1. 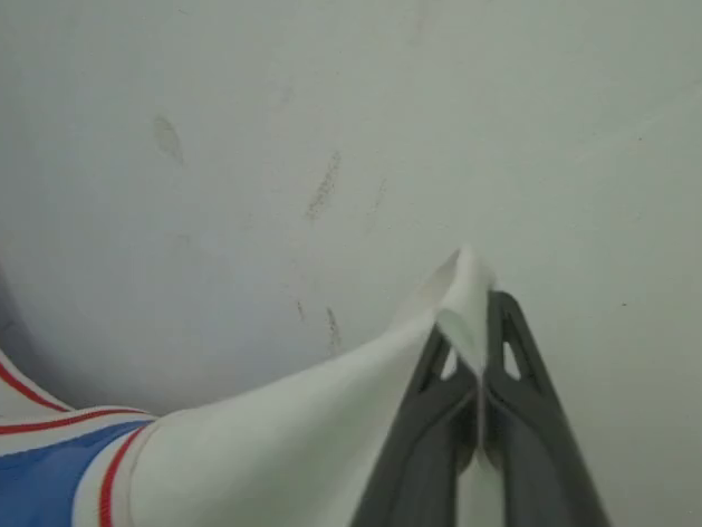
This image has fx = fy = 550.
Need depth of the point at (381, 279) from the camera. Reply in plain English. That's 20.1 cm.
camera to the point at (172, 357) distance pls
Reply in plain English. Somewhere near 25.9 cm.
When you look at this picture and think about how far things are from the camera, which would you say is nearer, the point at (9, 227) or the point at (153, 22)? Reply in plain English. The point at (153, 22) is closer to the camera.
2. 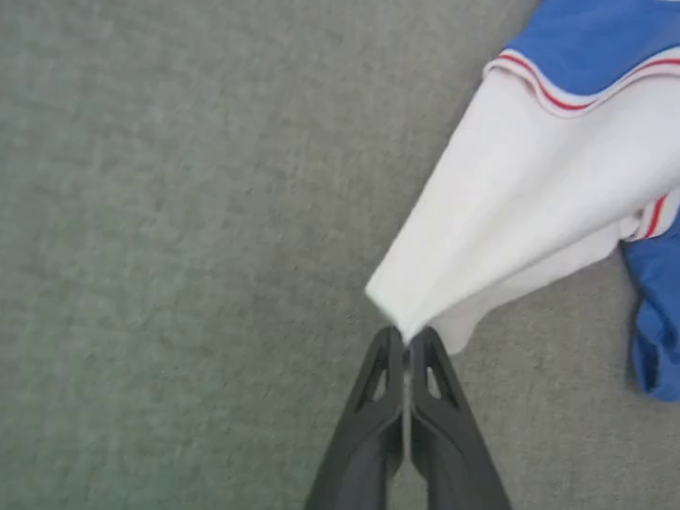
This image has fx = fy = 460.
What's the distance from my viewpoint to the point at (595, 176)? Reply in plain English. The camera is 13.9 cm from the point at (595, 176).
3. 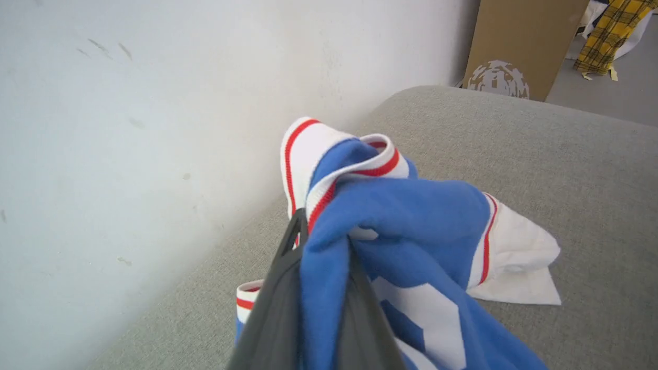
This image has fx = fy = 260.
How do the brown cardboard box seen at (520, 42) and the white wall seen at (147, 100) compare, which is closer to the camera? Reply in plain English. The white wall is the nearer one.
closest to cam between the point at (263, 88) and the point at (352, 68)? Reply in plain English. The point at (263, 88) is in front.
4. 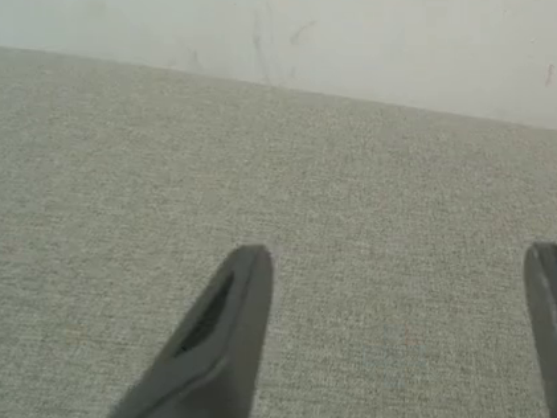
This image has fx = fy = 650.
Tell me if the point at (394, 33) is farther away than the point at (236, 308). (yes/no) Yes.
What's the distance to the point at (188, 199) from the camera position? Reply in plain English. Roughly 32.2 cm from the viewpoint.
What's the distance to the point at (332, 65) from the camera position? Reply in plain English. Around 59.7 cm.
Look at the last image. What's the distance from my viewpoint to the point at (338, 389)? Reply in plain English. Approximately 22.9 cm.
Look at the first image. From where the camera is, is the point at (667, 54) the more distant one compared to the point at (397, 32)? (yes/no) No.
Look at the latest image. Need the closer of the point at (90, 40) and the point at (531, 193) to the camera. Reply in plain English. The point at (531, 193) sits closer.
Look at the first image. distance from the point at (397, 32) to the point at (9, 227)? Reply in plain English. About 19.1 cm.
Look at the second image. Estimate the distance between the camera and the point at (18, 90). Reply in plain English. 11.7 cm, roughly.
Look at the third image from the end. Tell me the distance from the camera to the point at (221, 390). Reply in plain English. The camera is 12.2 cm from the point at (221, 390).
